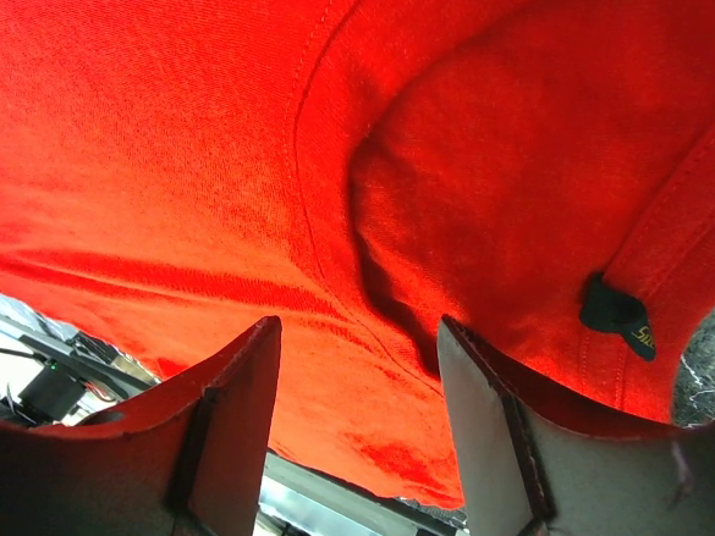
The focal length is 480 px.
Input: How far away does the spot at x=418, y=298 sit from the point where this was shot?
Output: 145 millimeters
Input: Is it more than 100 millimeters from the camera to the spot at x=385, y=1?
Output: No
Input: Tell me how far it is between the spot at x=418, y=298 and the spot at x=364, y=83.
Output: 68 millimeters
